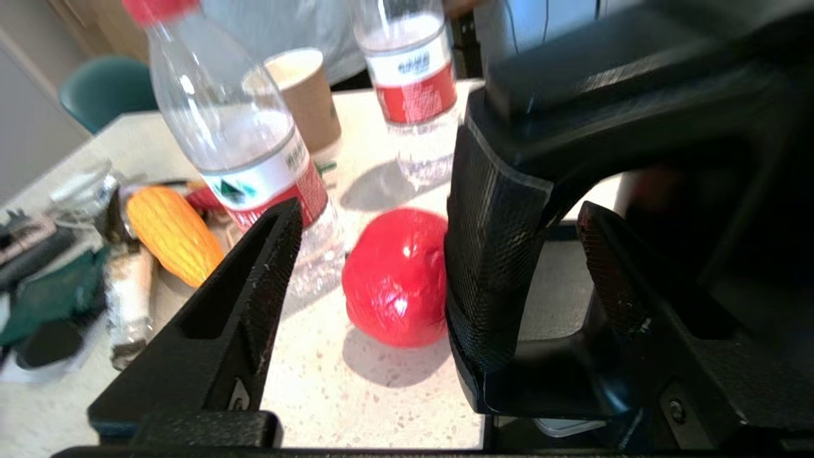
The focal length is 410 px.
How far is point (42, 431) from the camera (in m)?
0.30
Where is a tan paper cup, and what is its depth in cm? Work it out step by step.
Pixel: (295, 69)
Edge pixels: (288, 51), (335, 141)
Size in the image = √((335 − 288)² + (141 − 51)²) = 102 px
Actual size ≈ 10.0 cm
Depth = focal length × actual size ÷ size in the image = 410 × 10.0 ÷ 102 = 40.2 cm
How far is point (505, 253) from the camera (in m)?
0.10
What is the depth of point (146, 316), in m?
0.32
